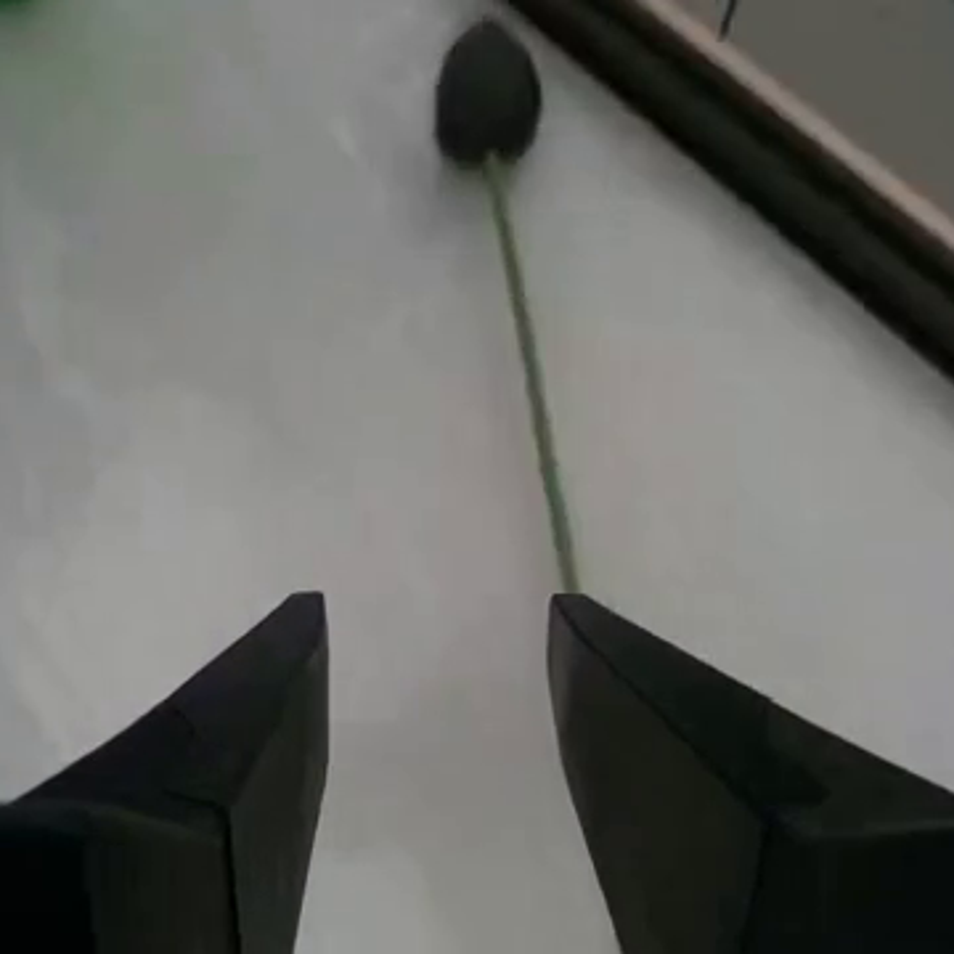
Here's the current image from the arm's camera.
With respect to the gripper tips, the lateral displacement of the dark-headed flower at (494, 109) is 3 centimetres to the right.
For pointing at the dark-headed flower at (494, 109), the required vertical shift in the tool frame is up.
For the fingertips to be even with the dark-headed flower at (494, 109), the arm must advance 18 centimetres.
